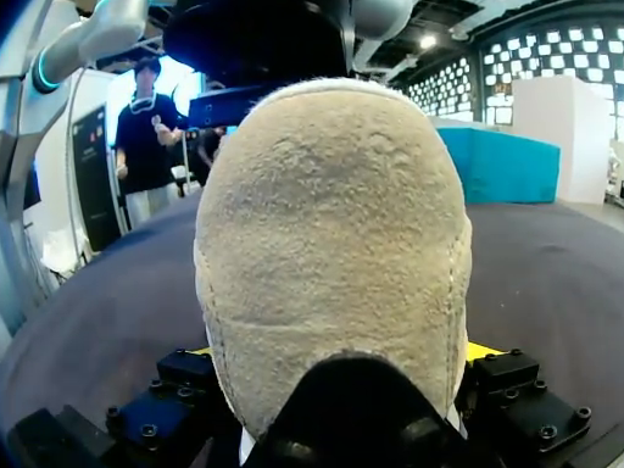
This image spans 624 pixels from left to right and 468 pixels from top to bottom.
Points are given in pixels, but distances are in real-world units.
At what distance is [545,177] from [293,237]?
0.613m

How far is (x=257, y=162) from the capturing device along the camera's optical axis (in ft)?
0.187

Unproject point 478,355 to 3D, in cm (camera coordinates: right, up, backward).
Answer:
(6.1, -4.5, -7.3)

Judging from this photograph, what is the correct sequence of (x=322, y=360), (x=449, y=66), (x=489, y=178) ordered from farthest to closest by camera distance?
(x=449, y=66)
(x=489, y=178)
(x=322, y=360)

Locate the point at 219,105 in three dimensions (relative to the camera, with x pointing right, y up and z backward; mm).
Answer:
(-54, 72, -126)

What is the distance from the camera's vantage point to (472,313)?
0.471ft

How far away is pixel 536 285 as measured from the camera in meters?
0.153

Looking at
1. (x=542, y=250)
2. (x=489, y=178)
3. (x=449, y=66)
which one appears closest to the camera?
(x=542, y=250)

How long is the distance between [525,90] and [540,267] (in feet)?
19.005

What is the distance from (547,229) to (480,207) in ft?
0.423

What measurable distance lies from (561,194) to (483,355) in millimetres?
5553

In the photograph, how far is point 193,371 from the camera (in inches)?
2.63

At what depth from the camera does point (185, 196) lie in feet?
2.350

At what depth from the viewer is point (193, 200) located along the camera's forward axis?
633mm

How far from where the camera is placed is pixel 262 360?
55 mm

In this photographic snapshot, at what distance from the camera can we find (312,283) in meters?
0.054

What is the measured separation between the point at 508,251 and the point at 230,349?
0.279 m

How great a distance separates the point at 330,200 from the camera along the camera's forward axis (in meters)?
0.054

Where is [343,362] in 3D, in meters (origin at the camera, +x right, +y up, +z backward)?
(0.006, -0.027, -0.050)

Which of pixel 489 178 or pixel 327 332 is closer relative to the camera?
pixel 327 332

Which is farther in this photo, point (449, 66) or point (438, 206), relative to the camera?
point (449, 66)

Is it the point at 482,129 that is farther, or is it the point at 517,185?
the point at 517,185

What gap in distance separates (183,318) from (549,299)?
0.289m
